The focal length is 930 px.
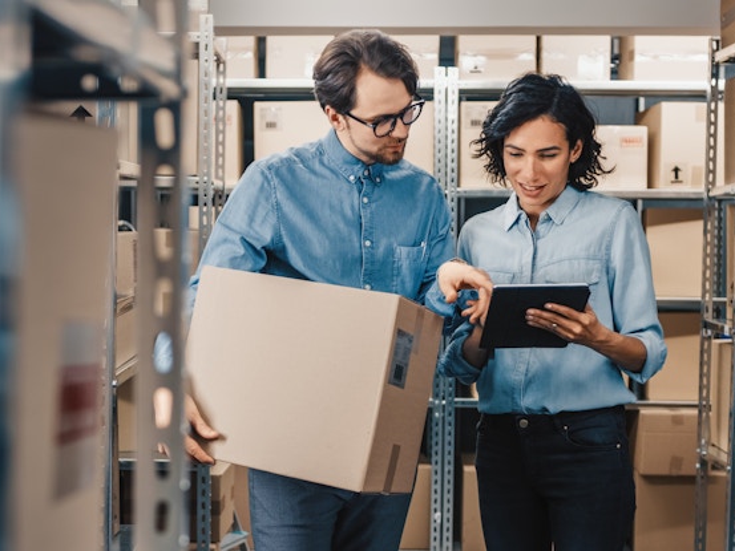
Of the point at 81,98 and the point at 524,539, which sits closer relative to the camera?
the point at 81,98

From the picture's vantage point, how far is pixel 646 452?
3503 millimetres

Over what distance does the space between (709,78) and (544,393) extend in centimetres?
160

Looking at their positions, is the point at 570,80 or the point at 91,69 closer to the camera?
the point at 91,69

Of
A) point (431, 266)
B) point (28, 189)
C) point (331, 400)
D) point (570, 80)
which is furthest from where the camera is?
point (570, 80)

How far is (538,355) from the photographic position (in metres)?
1.86

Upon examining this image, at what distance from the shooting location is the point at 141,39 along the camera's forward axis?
20.7 inches

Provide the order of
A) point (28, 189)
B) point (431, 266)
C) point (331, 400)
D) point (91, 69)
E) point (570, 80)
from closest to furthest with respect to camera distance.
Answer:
point (28, 189) < point (91, 69) < point (331, 400) < point (431, 266) < point (570, 80)

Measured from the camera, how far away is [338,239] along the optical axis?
63.1 inches

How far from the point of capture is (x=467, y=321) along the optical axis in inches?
76.5

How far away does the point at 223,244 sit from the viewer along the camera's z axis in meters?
1.57

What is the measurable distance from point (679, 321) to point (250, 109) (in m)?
2.08

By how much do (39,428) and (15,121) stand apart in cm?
19

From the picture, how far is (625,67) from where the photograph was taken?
3.68 metres

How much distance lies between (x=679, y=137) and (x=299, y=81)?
144 centimetres

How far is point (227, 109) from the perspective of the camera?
3.50 m

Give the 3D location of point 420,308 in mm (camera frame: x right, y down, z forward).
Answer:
(83, 52, 1458)

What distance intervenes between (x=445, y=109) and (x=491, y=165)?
1458 mm

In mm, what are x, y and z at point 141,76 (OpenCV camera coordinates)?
(-132, -116, 539)

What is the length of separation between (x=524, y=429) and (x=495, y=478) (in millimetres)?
121

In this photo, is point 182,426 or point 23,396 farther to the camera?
point 182,426

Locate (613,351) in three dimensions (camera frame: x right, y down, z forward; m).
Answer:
(0.47, 0.14, 1.77)

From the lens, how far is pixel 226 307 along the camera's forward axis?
1.43m
